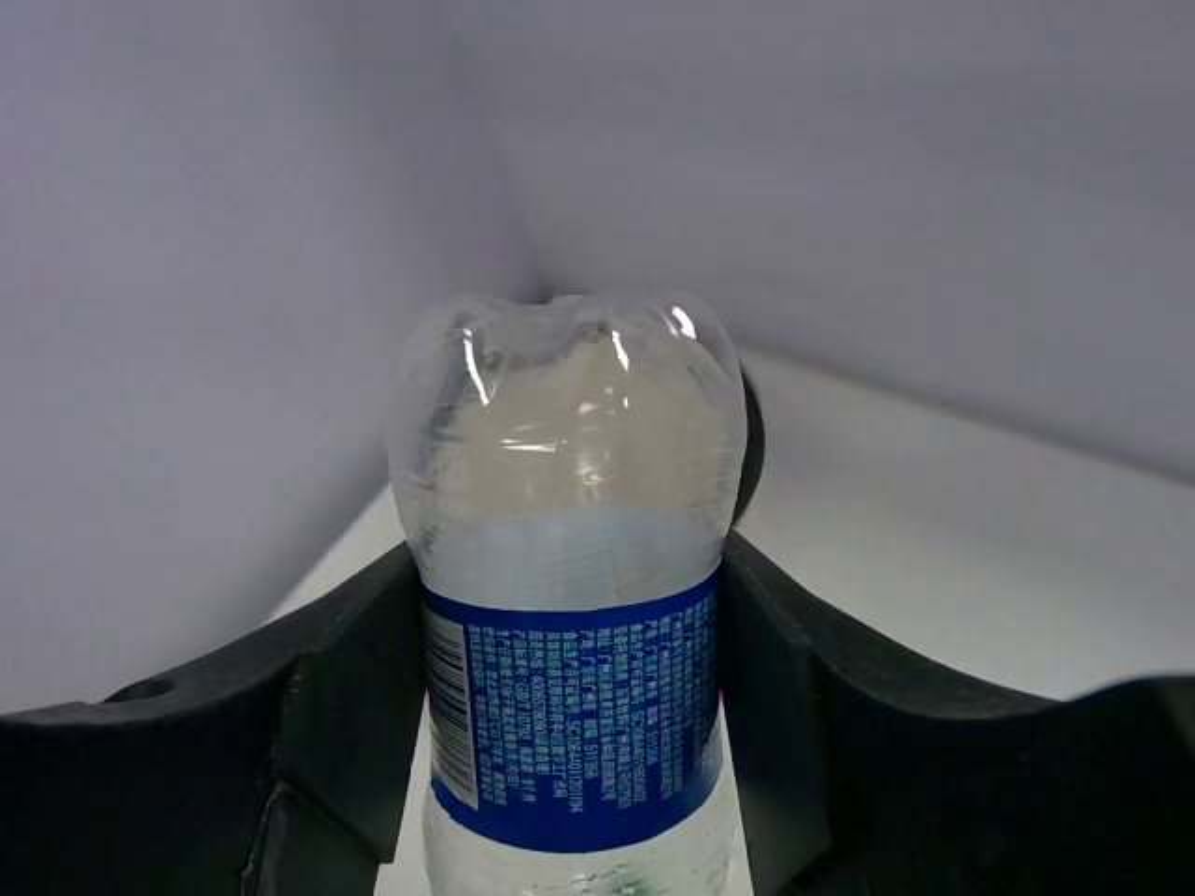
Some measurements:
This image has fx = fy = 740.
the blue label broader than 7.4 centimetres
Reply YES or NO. NO
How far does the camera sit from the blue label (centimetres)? 10.9 centimetres
